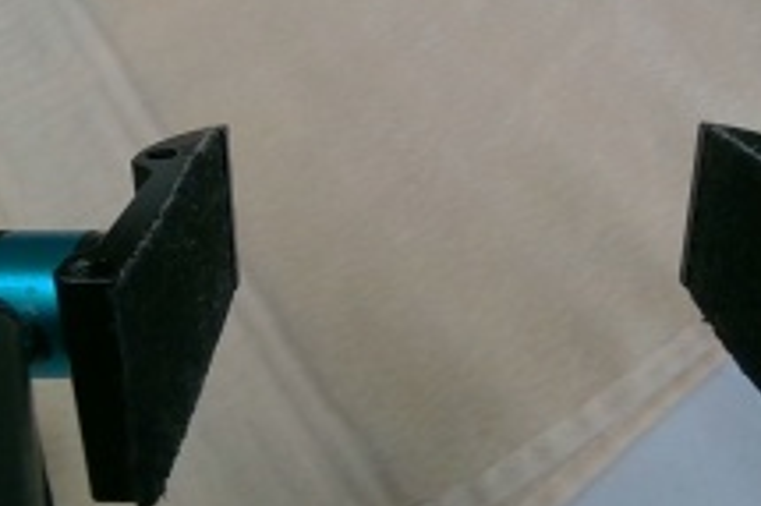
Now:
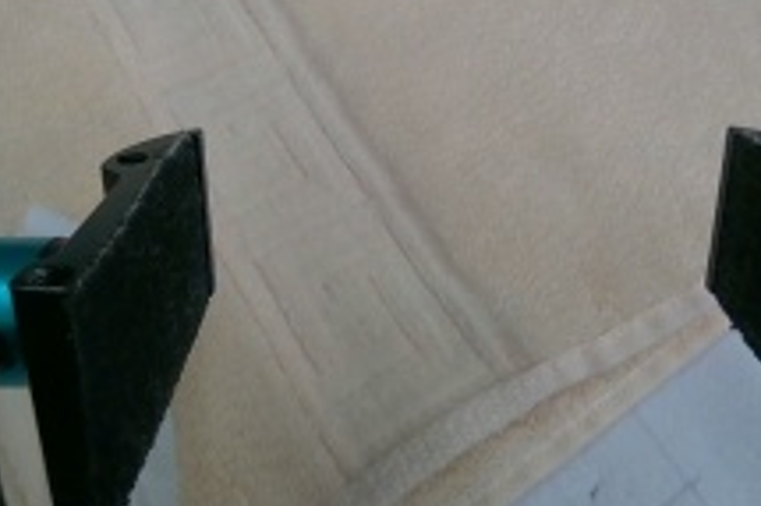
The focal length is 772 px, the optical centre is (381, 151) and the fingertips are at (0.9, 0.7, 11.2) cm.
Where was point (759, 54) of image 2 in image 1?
[652, 147]
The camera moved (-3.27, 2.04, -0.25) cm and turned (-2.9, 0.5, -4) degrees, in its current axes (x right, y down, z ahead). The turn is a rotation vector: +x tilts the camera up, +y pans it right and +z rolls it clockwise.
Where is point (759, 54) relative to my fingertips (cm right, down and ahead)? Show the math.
Match in image 1: (652, 147)
Lens distortion: small
With the camera's turn undone = (652, 147) rotated by (2.9, -0.5, 4) degrees = (646, 127)
Disparity in x = 646 - 759 = -113 px
Pixels from centre = 646 - 381 = 265 px
Depth = (focal length * move right - pixels from centre * move ahead) / disparity = (772 * (-3.27) - 265 * (-0.25)) / (-113) = (-2524.44 - (-66.25)) / (-113) = -2458.19 / (-113) = 21.8 cm
Right of the camera = (x - centre x) * depth / focal length = (759 - 381) * 21.8 / 772 = 10.7 cm
Down from the camera = (y - centre y) * depth / focal length = (54 - 151) * 21.8 / 772 = -2.7 cm
Offset = (right, down, depth) - fingertips = (10.7, -2.7, 21.8) - (0.9, 0.7, 11.2) = (9.8, -3.4, 10.6) cm
Between the fingers? no
